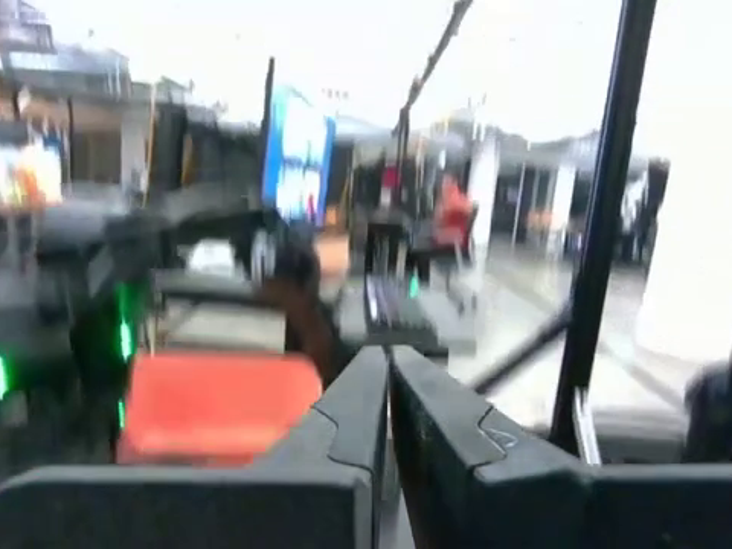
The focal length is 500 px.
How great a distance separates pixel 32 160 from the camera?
2.952m

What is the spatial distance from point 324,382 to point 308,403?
4.1 cm

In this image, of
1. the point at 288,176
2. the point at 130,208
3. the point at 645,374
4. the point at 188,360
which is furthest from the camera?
the point at 645,374

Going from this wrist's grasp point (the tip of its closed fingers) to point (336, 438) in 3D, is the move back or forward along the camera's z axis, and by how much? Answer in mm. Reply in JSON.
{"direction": "back", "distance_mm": 45}

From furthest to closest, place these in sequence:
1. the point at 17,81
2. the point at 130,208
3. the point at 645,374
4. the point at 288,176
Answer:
the point at 17,81
the point at 645,374
the point at 288,176
the point at 130,208

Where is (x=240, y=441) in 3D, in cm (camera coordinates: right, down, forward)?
(-18.7, 24.8, 72.1)

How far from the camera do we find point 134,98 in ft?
14.653

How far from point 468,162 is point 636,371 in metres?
2.353

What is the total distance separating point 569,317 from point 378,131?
12.821 ft

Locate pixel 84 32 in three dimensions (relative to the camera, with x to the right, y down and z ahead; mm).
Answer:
(-2519, -2164, 4292)

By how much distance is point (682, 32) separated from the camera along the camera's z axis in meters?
3.945

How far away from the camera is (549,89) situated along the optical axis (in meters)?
4.658

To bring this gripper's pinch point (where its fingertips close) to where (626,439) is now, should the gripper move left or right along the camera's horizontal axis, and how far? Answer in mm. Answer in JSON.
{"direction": "right", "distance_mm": 426}

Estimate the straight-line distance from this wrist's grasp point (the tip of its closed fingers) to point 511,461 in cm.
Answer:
5.2

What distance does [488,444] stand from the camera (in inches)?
2.50

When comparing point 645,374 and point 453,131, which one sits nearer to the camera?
point 645,374

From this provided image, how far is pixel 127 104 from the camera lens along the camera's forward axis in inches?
176.19

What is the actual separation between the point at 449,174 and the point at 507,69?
3.546ft

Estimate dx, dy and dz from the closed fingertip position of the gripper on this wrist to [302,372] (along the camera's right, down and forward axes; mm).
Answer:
(-102, 130, 638)

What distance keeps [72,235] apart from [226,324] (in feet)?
11.126

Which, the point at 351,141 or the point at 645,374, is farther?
the point at 351,141

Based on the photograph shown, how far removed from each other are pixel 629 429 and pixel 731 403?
159 millimetres

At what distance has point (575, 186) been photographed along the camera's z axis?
4.806m

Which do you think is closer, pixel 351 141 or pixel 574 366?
pixel 574 366

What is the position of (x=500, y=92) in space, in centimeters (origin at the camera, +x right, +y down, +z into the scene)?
(125.6, -170.3, 468.8)

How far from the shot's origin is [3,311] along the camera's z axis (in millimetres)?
258

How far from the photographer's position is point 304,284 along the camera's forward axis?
21.28 inches
